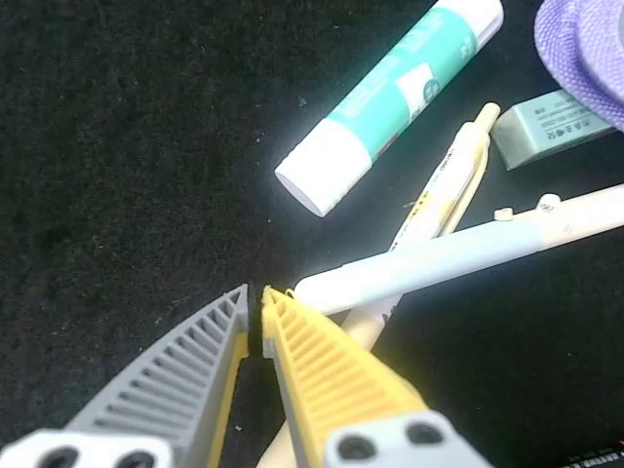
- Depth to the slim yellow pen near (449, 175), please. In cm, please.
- 13.4 cm
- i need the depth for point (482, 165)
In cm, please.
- 13.8 cm
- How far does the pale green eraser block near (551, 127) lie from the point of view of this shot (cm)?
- 13.1 cm
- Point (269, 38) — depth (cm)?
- 14.5 cm
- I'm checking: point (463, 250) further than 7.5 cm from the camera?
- Yes
